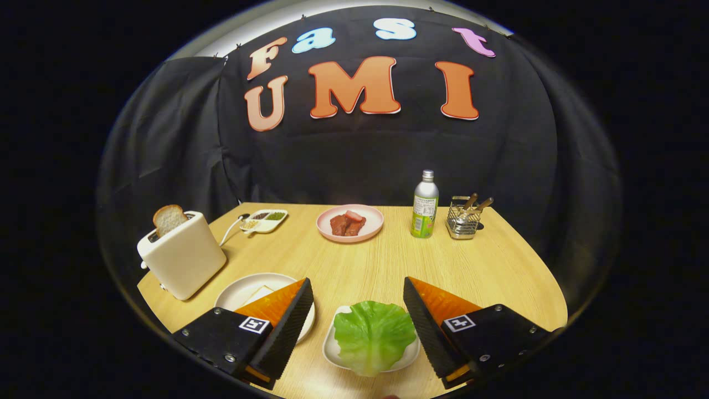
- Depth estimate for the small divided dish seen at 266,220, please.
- 58.5 centimeters.
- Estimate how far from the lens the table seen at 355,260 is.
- 39.5 centimeters.
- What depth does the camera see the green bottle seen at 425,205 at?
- 40.4 centimeters.
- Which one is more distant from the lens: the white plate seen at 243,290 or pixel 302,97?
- Pixel 302,97.
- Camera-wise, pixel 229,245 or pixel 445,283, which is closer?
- Pixel 445,283.
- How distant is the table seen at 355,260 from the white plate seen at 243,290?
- 25.7 centimeters.
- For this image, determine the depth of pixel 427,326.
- 7.3 centimeters.
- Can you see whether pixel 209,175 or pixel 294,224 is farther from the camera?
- Pixel 209,175.
